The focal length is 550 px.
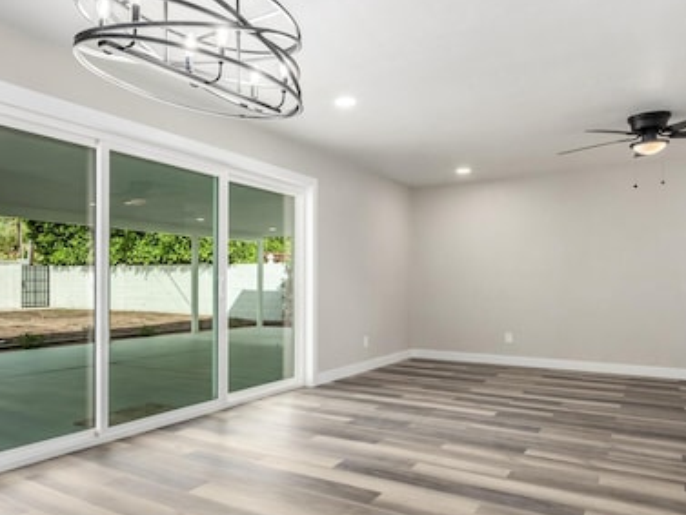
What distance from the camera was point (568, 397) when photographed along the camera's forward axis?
19.0 feet

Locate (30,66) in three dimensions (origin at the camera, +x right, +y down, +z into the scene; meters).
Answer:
(-1.88, -1.15, 3.16)

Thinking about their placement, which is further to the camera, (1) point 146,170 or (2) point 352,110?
(2) point 352,110

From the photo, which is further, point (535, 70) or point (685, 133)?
point (685, 133)

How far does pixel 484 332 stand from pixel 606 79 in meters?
4.48

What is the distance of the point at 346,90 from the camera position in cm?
436

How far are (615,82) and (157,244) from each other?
3605 mm

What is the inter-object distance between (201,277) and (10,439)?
2017mm

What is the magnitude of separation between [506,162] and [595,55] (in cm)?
328

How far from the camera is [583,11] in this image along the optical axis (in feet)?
10.8

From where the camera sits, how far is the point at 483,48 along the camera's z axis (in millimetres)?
3716

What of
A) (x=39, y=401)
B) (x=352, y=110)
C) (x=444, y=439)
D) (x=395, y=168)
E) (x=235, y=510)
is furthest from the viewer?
(x=395, y=168)

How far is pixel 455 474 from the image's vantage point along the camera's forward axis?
3321 mm

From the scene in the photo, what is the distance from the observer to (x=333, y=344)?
6.43 metres

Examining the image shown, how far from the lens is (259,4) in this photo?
2902 mm

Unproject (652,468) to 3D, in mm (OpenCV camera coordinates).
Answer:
(1845, 1290, 3600)

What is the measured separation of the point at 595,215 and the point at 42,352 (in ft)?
22.3

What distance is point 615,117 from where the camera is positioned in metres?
5.38

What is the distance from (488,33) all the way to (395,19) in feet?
2.02

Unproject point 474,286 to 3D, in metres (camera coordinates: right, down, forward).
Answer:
(1.83, 0.44, 8.30)

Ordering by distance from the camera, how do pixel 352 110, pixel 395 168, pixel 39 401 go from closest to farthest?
pixel 39 401 → pixel 352 110 → pixel 395 168

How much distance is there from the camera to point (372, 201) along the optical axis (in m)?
7.46

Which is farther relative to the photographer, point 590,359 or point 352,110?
point 590,359
